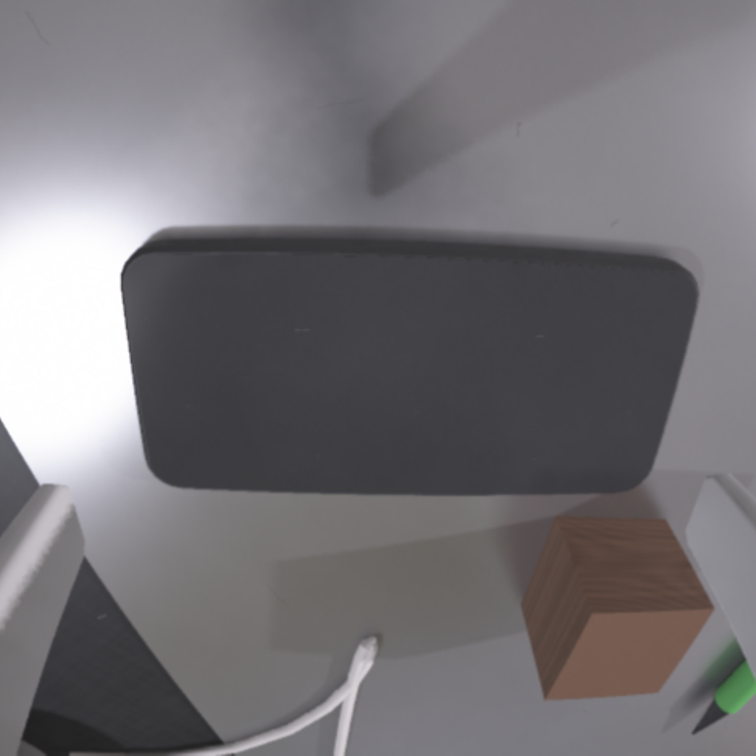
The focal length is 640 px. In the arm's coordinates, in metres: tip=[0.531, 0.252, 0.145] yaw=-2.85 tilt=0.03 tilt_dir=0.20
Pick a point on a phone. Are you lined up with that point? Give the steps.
Phone: pixel (402, 366)
Spot straight below the gripper: (381, 331)
Gap right in the picture: about 0.006 m
Gap up in the picture: about -0.010 m
Picture right, in the arm's axes = (cos(yaw), sin(yaw)) = (cos(-2.85), sin(-2.85)) = (-0.958, -0.287)
Picture up, in the arm's axes = (-sin(yaw), cos(yaw)) = (0.287, -0.958)
Move = gap right * picture right + gap up * picture up = 0.006 * (-0.958, -0.287) + (-0.010) * (0.287, -0.958) = (-0.009, 0.008) m
Target = tip + move = (0.531, 0.252) + (-0.009, 0.008) = (0.522, 0.260) m
Length of the move = sqrt((-0.009)^2 + 0.008^2) = 0.012 m
Lined up (within 0.02 m)? 0.012 < 0.02, so yes
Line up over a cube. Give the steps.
Cube: pixel (611, 607)
Spot straight below the gripper: (381, 331)
Gap right in the picture: about 0.067 m
Gap up in the picture: about -0.069 m
Picture right, in the arm's axes = (cos(yaw), sin(yaw)) = (cos(-2.85), sin(-2.85)) = (-0.958, -0.287)
Picture up, in the arm's axes = (-sin(yaw), cos(yaw)) = (0.287, -0.958)
Move = gap right * picture right + gap up * picture up = 0.067 * (-0.958, -0.287) + (-0.069) * (0.287, -0.958) = (-0.084, 0.047) m
Target = tip + move = (0.531, 0.252) + (-0.084, 0.047) = (0.447, 0.299) m
Length of the move = sqrt((-0.084)^2 + 0.047^2) = 0.096 m
Lined up already (within 0.02 m)? 0.096 >= 0.02, so no
